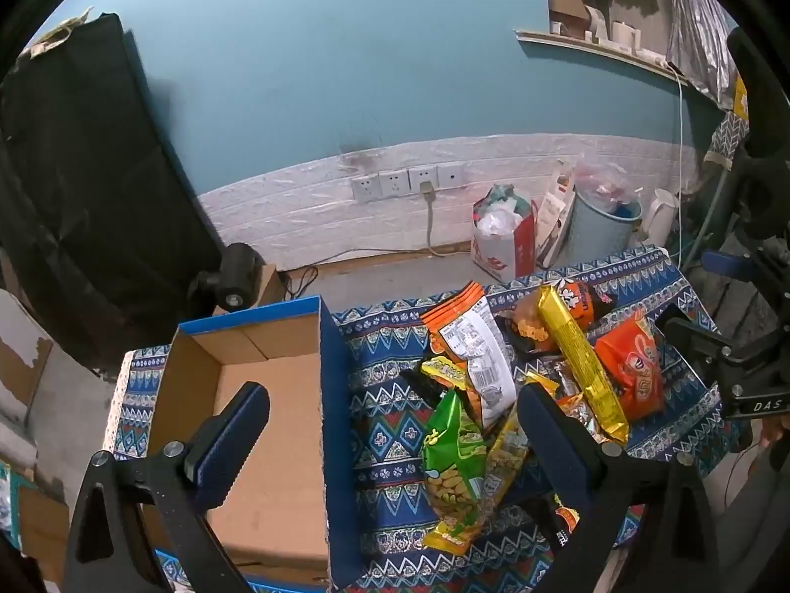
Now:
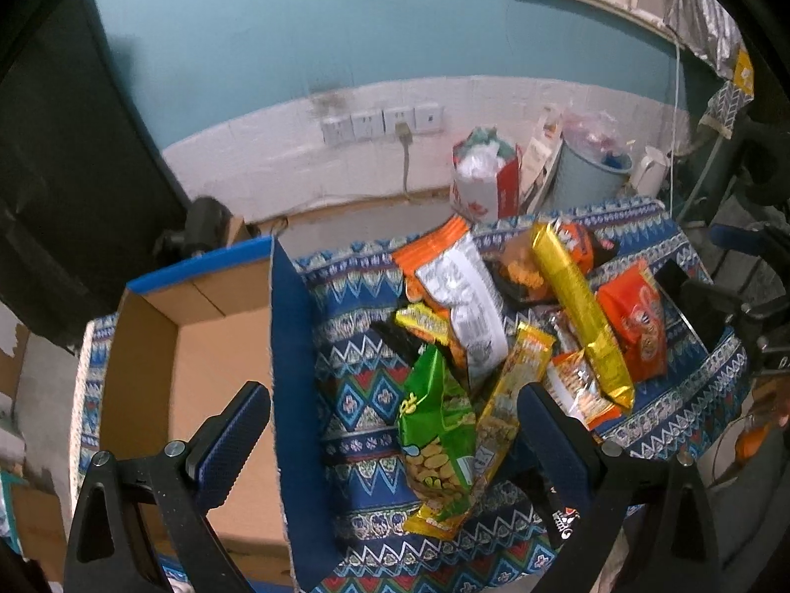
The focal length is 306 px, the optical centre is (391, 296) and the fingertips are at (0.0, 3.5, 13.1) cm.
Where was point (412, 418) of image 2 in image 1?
[434, 448]
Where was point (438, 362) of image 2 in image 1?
[456, 404]
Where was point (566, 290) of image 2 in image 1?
[567, 342]
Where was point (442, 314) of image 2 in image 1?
[461, 365]
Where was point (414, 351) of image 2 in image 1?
[437, 396]
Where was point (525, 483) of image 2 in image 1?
[530, 506]
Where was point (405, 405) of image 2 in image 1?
[428, 438]
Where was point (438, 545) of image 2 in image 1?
[452, 559]
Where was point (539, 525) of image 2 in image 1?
[541, 544]
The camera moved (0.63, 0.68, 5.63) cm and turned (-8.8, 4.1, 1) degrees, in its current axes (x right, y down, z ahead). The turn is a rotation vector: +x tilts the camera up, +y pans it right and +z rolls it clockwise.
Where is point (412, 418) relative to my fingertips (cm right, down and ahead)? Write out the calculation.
In image 1: (434, 448)
Lens distortion: too large to triangulate
Depth ≈ 21.0 cm
Right of the camera ≈ 1.6 cm
Down from the camera ≈ 8.9 cm
From the fingertips = (right, down, depth) - fingertips = (1.6, 8.9, 21.0) - (0.0, 3.5, 13.1) = (1.6, 5.4, 7.9) cm
Is that point where the fingertips would close? no
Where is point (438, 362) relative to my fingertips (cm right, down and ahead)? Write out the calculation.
In image 1: (456, 404)
Lens distortion: too large to triangulate
Depth ≈ 22.1 cm
Right of the camera ≈ 3.5 cm
Down from the camera ≈ 4.9 cm
From the fingertips = (right, down, depth) - fingertips = (3.5, 4.9, 22.1) - (0.0, 3.5, 13.1) = (3.5, 1.4, 9.0) cm
Is that point where the fingertips would close? no
